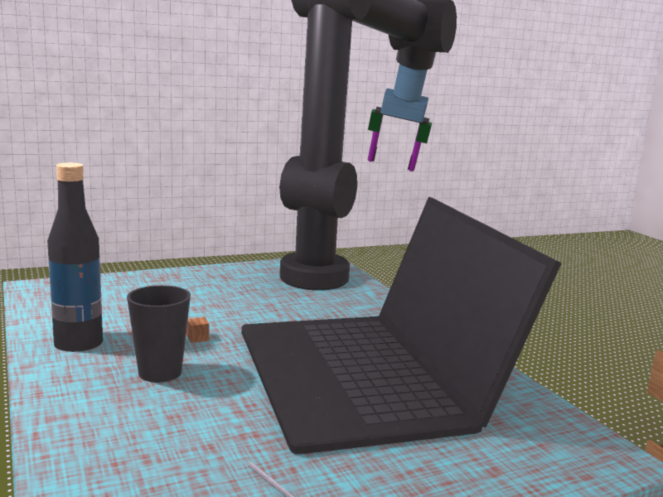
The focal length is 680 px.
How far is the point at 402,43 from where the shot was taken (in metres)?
1.232

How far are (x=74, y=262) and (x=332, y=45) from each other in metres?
0.504

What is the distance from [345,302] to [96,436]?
0.486m

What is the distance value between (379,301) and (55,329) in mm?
486

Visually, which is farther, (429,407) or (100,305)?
(100,305)

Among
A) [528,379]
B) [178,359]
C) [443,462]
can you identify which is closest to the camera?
[443,462]

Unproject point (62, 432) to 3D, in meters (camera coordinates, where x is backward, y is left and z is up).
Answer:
(-0.678, 0.268, -0.184)

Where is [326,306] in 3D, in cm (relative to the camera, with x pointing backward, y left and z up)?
(-105.3, 0.8, -9.0)

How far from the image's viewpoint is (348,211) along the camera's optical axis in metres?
1.135

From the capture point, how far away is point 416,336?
88.4 cm

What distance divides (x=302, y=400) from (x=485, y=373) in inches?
7.86

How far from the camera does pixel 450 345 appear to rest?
0.808 m

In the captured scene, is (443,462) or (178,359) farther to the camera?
(178,359)

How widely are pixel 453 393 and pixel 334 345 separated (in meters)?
0.180

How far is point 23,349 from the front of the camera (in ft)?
2.791

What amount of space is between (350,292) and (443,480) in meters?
0.512

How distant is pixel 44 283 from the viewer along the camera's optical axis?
3.551ft

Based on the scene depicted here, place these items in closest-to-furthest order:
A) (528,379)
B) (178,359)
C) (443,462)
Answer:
(443,462)
(178,359)
(528,379)

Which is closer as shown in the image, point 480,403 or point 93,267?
point 480,403

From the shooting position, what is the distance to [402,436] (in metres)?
0.691

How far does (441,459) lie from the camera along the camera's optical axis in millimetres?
670

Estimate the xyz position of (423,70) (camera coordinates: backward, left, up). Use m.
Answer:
(-1.267, -0.172, 0.331)

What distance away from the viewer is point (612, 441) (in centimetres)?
72.1
